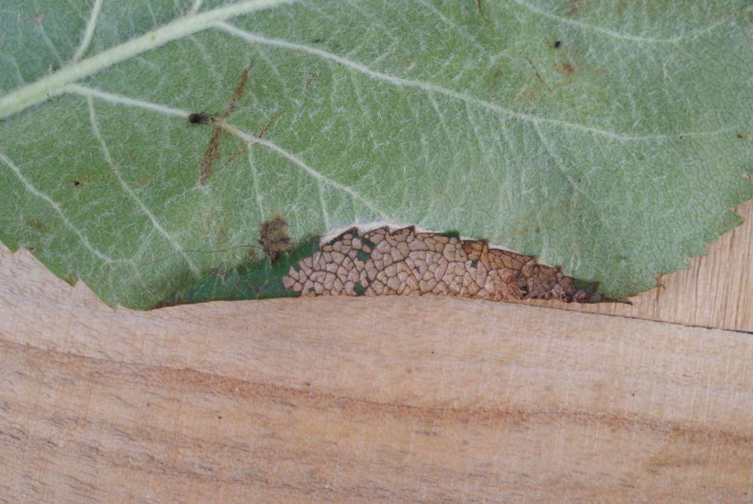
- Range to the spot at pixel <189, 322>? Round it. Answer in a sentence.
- It's 3 inches away.
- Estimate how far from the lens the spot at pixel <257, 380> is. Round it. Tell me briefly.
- Roughly 3 inches from the viewpoint.
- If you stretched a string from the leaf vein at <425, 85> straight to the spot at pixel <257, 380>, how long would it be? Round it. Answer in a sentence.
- I get 1 inch.
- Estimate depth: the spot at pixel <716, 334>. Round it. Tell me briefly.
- About 3 inches.
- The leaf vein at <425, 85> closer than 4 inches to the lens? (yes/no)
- Yes
